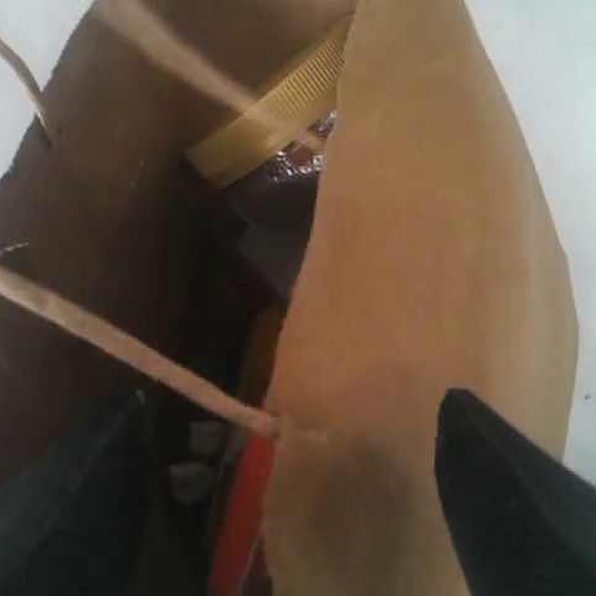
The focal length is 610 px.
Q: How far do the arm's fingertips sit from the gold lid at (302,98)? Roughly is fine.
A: 15 centimeters
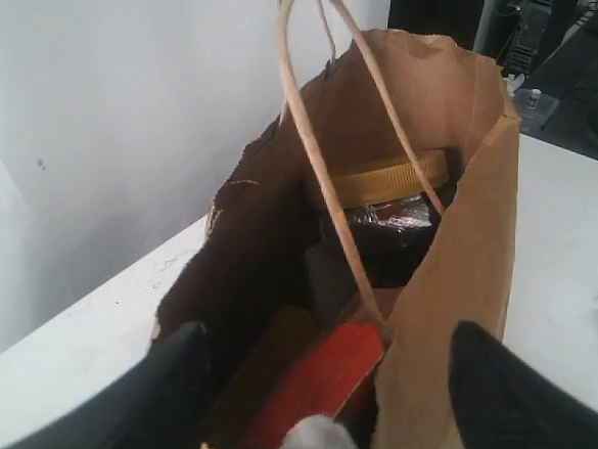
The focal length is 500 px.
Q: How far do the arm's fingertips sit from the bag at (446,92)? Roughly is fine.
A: 24 centimeters
